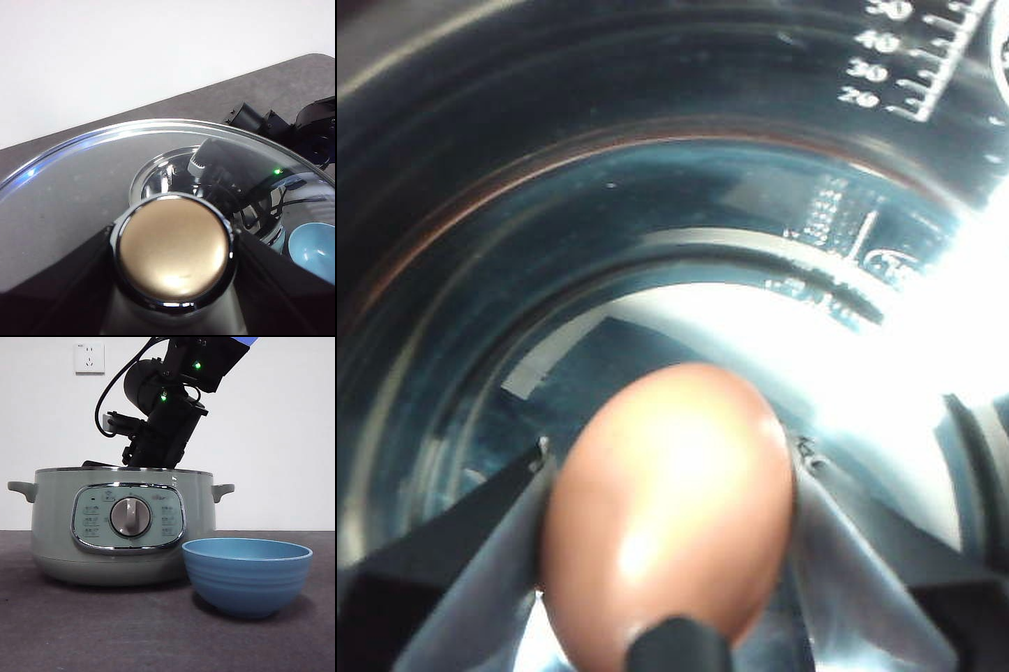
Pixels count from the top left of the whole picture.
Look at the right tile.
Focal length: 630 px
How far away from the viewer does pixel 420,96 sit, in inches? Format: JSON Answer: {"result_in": 4.3}
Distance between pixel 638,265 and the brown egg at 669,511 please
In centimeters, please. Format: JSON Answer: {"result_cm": 8.7}
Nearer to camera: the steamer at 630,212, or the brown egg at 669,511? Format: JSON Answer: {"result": "brown egg"}
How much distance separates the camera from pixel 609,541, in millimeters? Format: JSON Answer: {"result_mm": 96}
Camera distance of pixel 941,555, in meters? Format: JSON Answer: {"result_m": 0.088}
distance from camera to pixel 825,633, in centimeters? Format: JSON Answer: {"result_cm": 10.9}
